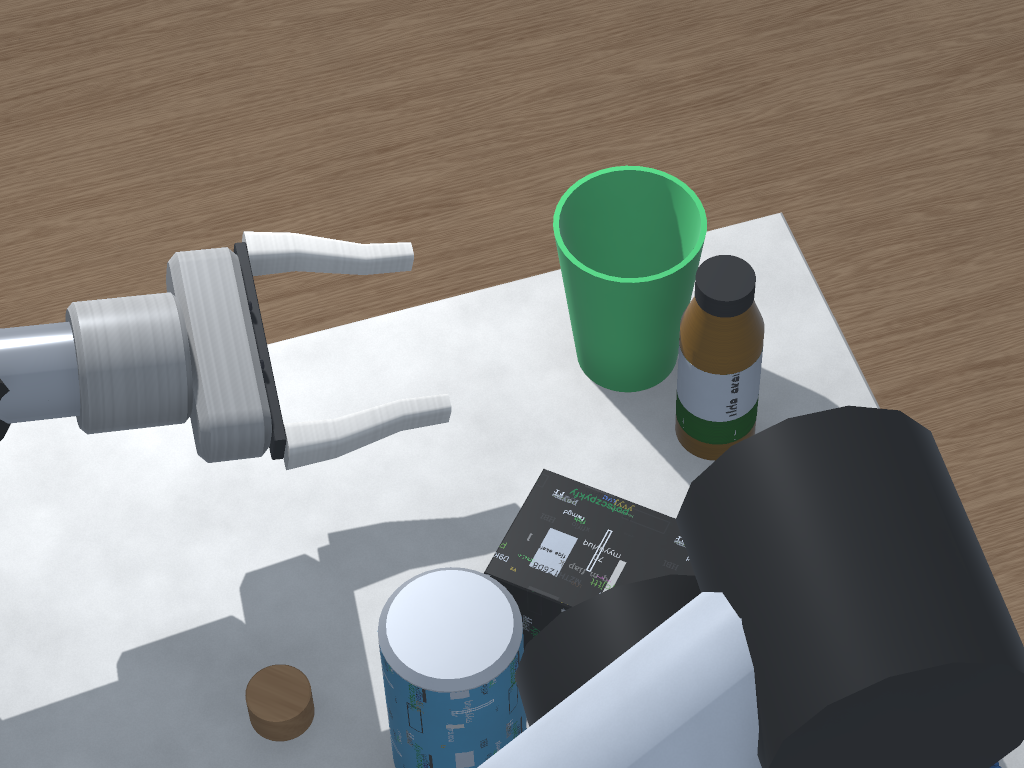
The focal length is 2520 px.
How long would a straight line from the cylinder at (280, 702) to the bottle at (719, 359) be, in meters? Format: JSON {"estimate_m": 0.28}
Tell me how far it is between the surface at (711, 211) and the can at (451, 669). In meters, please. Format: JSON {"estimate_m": 1.43}
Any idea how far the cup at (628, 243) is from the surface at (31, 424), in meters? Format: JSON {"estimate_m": 0.34}
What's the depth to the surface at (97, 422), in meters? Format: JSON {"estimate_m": 1.20}
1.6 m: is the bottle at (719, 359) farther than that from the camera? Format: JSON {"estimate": false}
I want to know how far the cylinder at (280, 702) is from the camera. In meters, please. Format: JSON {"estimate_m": 1.24}
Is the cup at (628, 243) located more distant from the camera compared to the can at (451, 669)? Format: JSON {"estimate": true}
